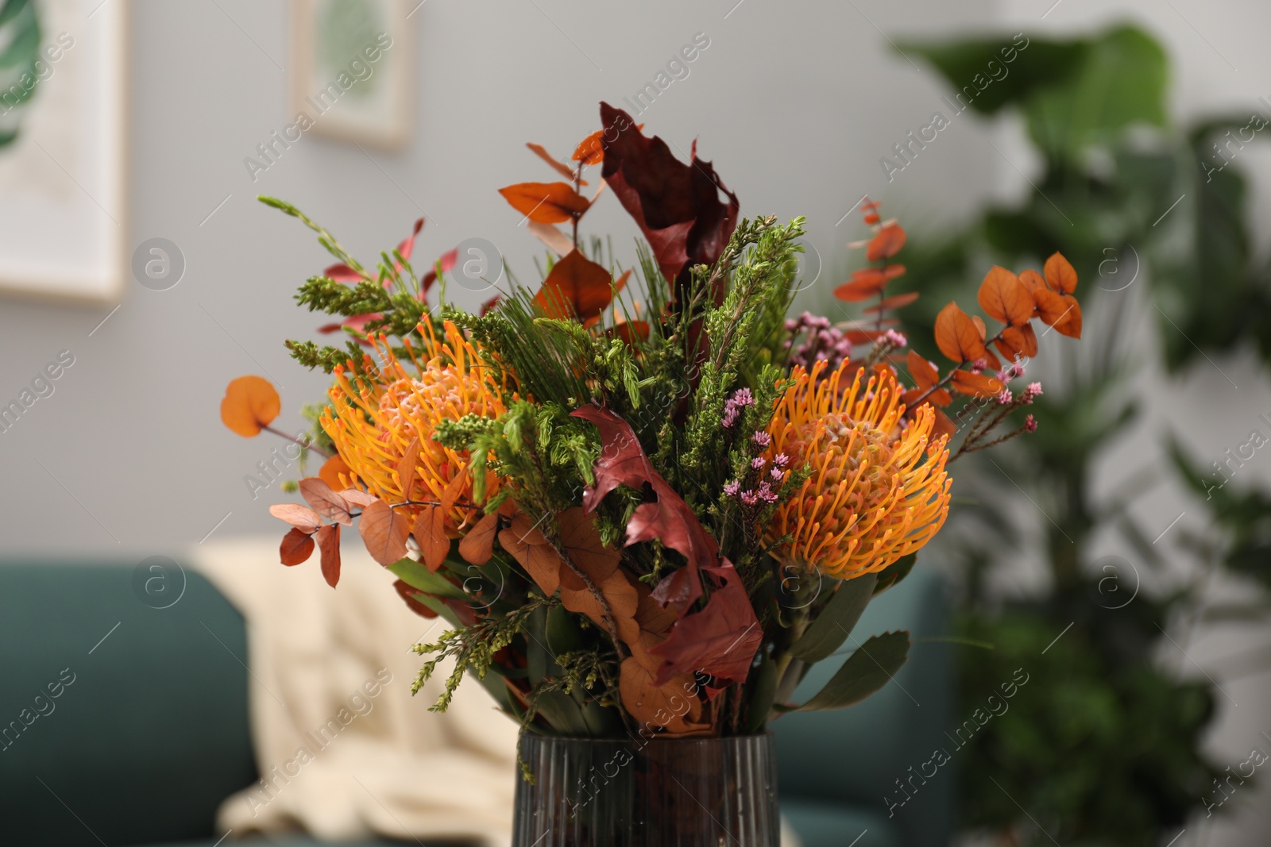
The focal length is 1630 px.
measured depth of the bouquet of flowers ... 84.2 centimeters.
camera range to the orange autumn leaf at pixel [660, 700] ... 81.1 centimeters.
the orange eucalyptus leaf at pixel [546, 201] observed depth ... 87.0 centimeters.
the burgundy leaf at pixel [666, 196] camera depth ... 86.2 centimeters.
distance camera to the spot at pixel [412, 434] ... 81.3 centimeters.
